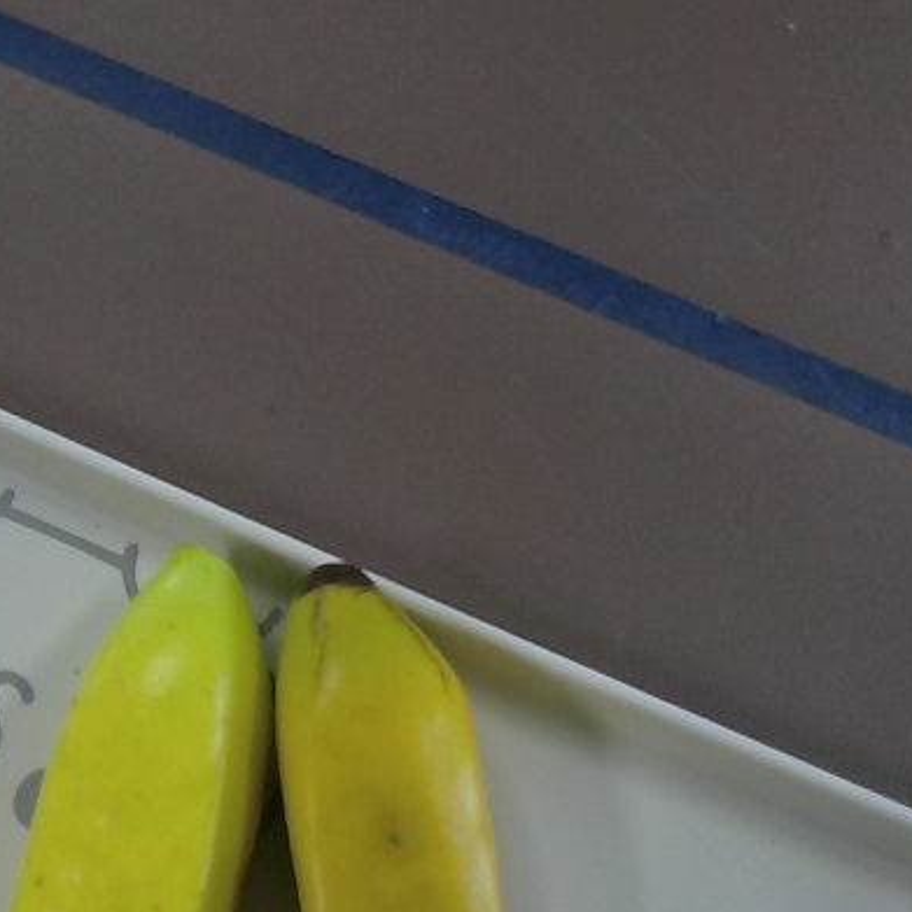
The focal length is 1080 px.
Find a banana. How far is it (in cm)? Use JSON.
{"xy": [379, 752], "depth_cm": 16.3}
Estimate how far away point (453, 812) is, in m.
0.163
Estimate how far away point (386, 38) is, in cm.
21.8
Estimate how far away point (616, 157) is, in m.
0.214
